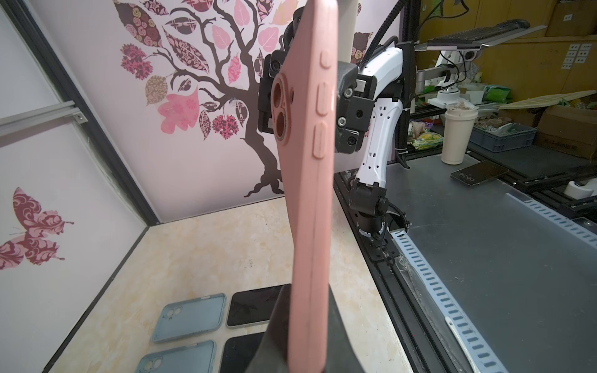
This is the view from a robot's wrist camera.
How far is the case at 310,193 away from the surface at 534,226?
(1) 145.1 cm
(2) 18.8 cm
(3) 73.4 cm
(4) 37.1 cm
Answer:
3
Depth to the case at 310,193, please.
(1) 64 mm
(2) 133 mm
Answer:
1
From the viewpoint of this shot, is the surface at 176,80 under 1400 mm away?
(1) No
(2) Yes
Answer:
2
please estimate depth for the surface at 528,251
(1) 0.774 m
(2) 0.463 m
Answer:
2
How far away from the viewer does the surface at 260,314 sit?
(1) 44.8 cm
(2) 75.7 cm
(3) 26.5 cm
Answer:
1
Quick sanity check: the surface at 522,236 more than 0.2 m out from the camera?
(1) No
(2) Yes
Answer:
2
